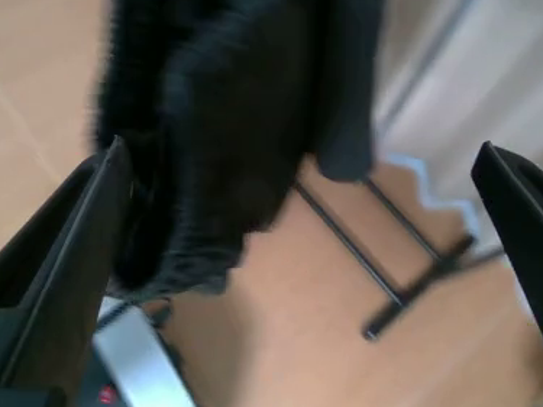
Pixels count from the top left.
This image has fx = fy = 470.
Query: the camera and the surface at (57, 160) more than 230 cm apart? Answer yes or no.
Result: no
